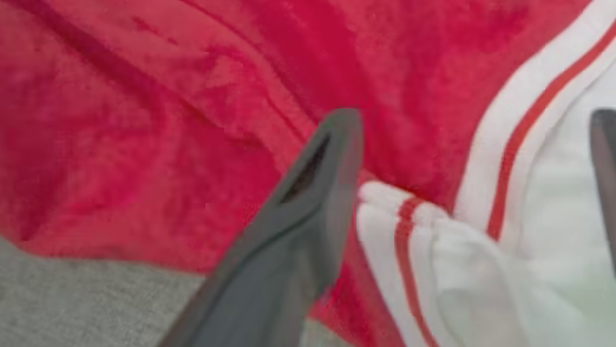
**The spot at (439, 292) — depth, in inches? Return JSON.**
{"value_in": 4.7}

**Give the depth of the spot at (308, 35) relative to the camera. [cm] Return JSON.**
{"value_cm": 16.7}

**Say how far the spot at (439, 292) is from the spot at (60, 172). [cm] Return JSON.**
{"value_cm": 10.3}

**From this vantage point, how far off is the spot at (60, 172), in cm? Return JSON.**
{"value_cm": 16.7}

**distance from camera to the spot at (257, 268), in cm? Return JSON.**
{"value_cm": 8.0}

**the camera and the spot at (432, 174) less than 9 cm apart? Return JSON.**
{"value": false}

